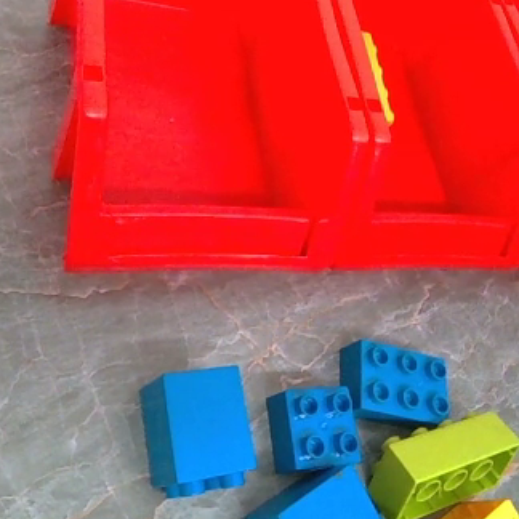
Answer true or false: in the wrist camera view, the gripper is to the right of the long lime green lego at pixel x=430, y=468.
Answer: false
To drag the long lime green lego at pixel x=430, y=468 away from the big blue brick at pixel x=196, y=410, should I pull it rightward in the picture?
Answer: yes
